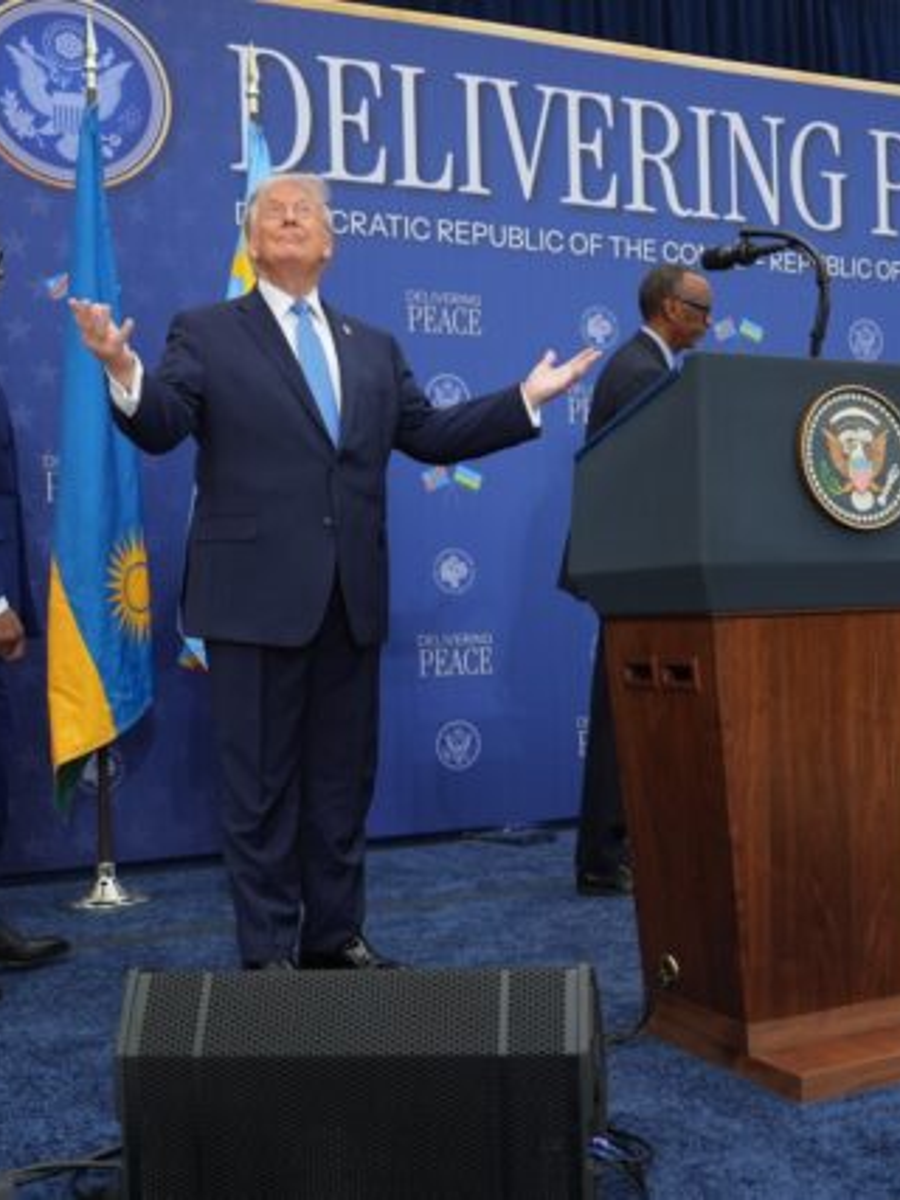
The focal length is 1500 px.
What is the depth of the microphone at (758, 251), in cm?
304.1
